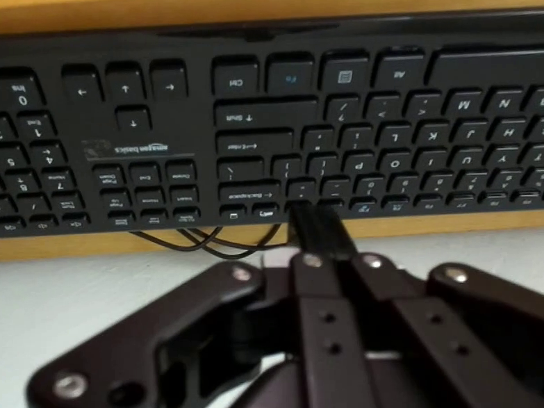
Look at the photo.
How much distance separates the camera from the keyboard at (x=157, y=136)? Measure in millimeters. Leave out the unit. 243
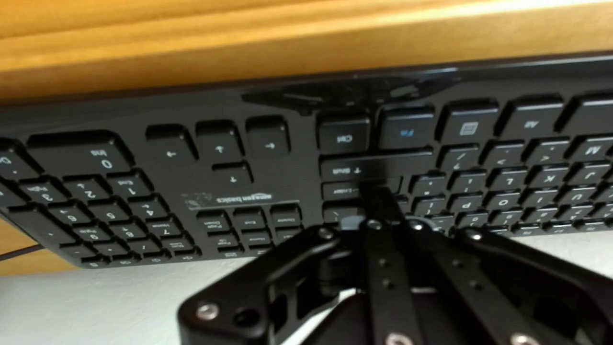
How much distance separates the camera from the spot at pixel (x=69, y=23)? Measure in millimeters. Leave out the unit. 119
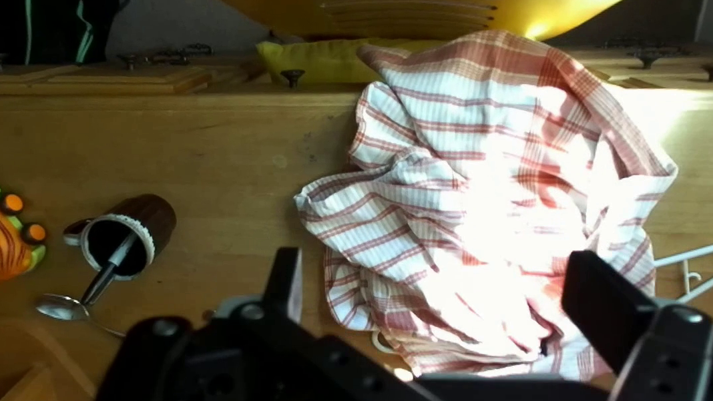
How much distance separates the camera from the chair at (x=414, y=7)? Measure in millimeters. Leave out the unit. 578
